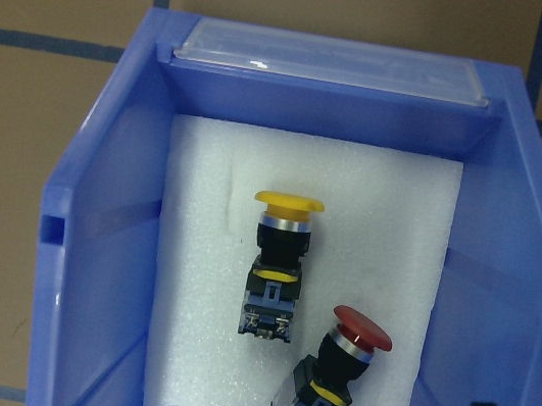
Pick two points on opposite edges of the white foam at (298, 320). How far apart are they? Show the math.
Actual size ≈ 17.2 cm
Endpoints: (155, 296), (423, 341)
Size in pixels = √((423 - 155)² + (341 - 296)²) = 272 px
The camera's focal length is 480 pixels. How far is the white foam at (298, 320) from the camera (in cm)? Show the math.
Depth = focal length · actual size / size in pixels = 480 · 17.2 / 272 = 30.4 cm
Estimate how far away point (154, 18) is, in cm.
23.7
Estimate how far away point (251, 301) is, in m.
0.261
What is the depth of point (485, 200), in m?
0.240
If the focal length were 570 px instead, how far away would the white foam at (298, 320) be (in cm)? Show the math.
Depth = focal length · actual size / size in pixels = 570 · 17.2 / 272 = 36.0 cm
